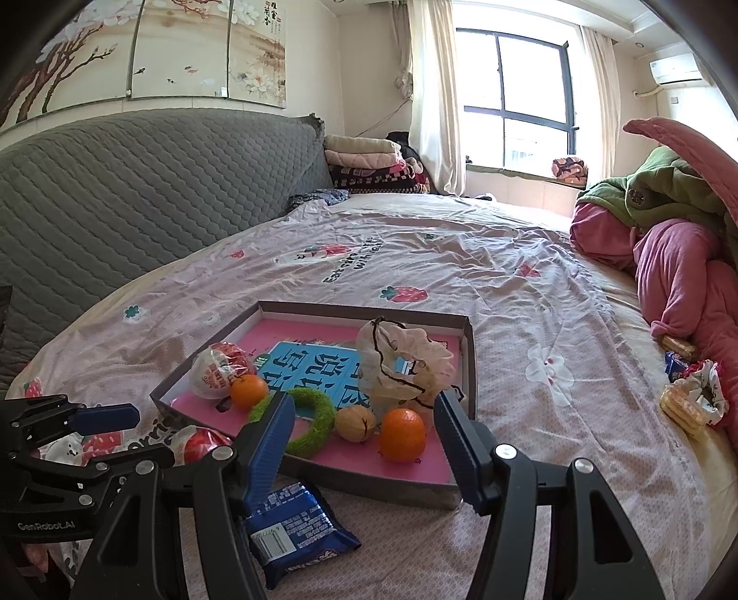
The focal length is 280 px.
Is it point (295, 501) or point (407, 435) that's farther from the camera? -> Point (407, 435)
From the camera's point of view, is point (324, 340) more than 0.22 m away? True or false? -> True
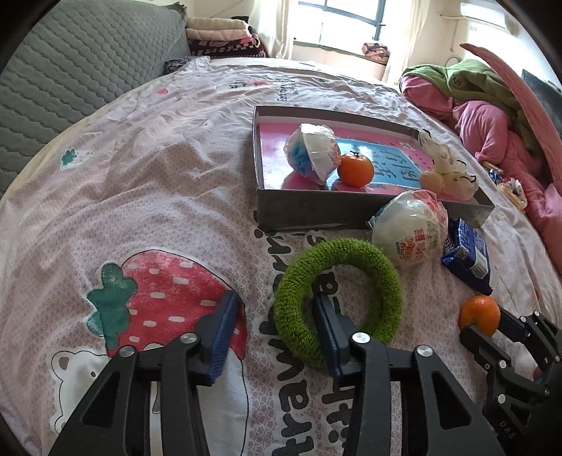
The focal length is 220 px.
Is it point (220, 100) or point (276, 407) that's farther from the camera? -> Point (220, 100)
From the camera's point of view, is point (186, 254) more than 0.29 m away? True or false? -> False
